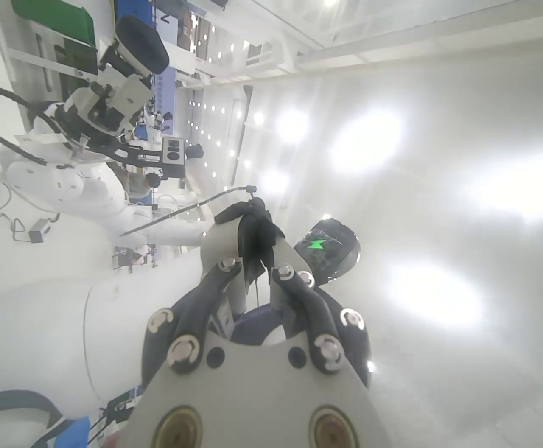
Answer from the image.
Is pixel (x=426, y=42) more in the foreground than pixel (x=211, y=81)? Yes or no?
Yes.

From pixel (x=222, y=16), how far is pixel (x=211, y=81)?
About 6.5 ft.

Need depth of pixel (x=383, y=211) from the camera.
About 12.4 ft.

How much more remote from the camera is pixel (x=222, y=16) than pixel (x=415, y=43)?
About 3.2 ft.

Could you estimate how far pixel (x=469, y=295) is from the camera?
About 9.3 ft.

